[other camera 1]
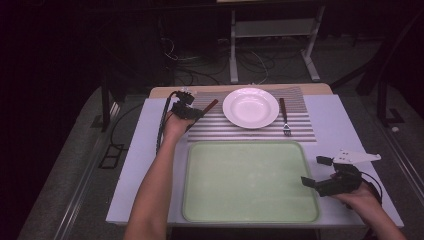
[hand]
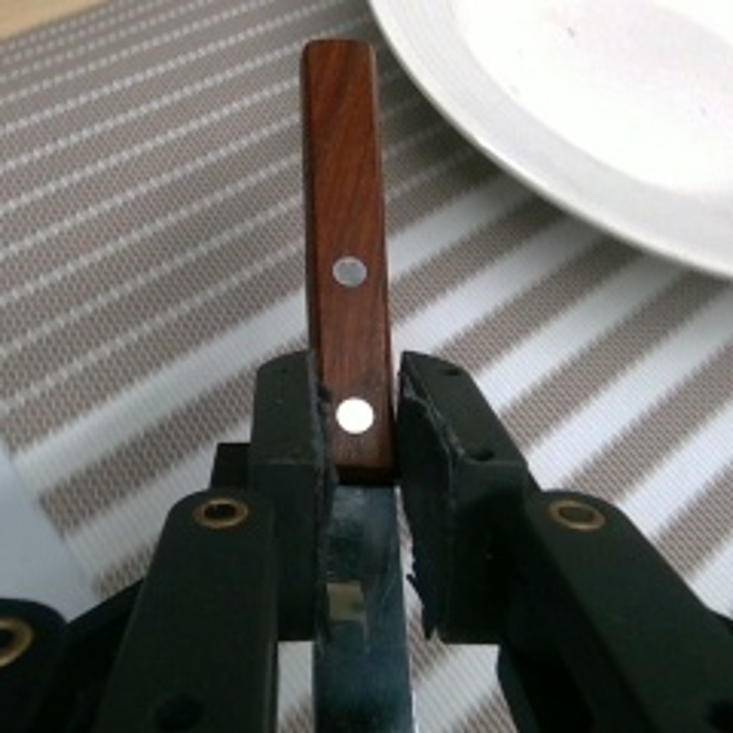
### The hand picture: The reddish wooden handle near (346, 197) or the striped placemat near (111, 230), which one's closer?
The reddish wooden handle.

